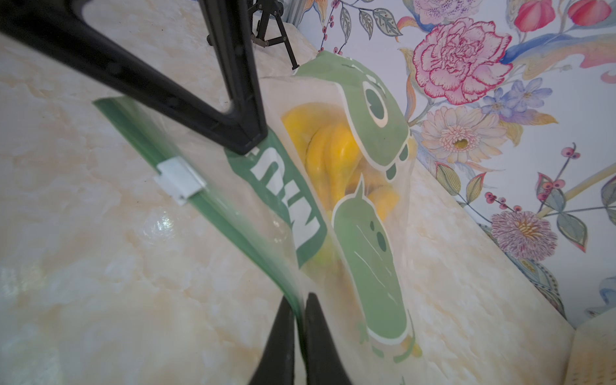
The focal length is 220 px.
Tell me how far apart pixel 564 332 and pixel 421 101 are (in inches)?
16.42

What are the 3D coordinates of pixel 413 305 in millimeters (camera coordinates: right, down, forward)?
(118, 118, 255)

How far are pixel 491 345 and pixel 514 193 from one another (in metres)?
0.256

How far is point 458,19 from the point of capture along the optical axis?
0.386 metres

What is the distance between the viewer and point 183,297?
16.7 cm

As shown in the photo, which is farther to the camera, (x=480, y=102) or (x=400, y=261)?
(x=480, y=102)

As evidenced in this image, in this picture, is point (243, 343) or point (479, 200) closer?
point (243, 343)

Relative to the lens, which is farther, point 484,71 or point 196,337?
point 484,71

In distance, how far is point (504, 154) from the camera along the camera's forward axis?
0.390m

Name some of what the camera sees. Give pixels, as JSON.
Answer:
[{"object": "white slider clip", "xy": [179, 180]}, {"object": "yellow banana", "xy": [336, 148]}]

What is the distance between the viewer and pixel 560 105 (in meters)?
0.331

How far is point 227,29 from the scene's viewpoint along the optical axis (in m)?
0.062

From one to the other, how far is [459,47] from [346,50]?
0.257 meters

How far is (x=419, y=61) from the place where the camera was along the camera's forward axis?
17.57 inches

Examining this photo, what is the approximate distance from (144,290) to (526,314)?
478mm

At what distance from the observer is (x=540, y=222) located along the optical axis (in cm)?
38.3

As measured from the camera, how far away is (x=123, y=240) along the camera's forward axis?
170mm

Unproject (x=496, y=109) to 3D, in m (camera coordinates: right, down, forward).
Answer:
(0.326, -0.134, 0.382)
